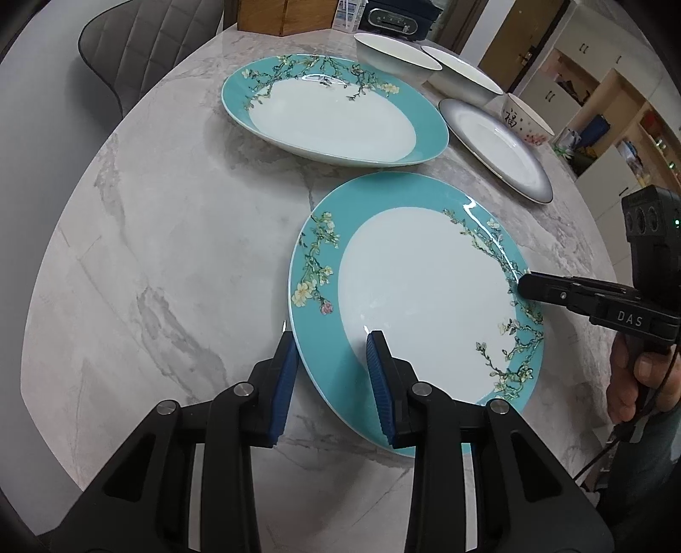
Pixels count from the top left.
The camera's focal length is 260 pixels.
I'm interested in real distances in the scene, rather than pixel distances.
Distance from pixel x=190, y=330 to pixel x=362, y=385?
9.3 cm
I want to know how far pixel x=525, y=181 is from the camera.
26.9 cm
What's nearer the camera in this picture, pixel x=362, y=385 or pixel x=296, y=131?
Pixel x=362, y=385
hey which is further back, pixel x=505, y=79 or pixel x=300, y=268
Pixel x=505, y=79
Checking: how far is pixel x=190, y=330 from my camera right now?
12.2 cm
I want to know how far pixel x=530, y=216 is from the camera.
23.9 cm
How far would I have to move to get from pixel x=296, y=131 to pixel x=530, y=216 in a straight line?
27.2 cm
